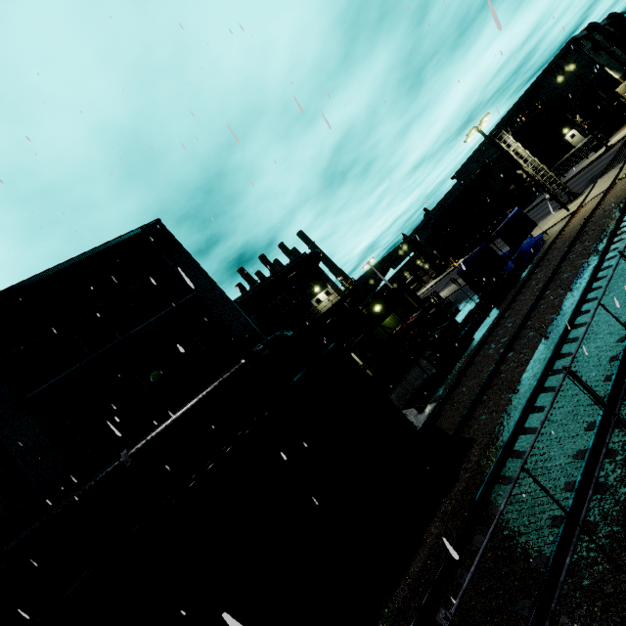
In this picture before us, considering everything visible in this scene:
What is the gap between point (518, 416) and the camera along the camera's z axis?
8.34 meters

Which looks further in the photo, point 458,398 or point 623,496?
point 458,398

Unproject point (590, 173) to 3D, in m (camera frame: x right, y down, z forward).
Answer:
(28.71, -14.43, 32.41)

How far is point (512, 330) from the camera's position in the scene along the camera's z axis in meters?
14.0

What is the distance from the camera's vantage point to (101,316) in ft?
42.2

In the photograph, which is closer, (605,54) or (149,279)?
(149,279)

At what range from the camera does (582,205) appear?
22.8m

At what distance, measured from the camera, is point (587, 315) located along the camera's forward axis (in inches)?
404

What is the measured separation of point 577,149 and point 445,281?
25.7 meters

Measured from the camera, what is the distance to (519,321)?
555 inches

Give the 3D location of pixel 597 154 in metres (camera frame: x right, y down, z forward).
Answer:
(34.44, -19.27, 37.94)

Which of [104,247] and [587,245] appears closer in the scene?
[104,247]

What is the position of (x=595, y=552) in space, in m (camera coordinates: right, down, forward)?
(4.28, 3.63, 4.75)

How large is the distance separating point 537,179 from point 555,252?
40.2 feet

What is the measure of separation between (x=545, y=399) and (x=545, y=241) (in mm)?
19855

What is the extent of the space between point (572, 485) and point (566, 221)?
22.2 metres

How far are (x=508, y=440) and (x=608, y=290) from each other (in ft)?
22.8

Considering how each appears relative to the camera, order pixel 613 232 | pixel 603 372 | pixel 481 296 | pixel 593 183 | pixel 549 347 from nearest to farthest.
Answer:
pixel 603 372, pixel 549 347, pixel 613 232, pixel 481 296, pixel 593 183

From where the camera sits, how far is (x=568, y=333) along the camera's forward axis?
10.1 meters

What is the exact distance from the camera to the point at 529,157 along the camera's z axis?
26391 mm

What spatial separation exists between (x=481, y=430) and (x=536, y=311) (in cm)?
700

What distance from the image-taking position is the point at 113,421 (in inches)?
450

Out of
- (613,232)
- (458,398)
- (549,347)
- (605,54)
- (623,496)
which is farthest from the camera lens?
(605,54)
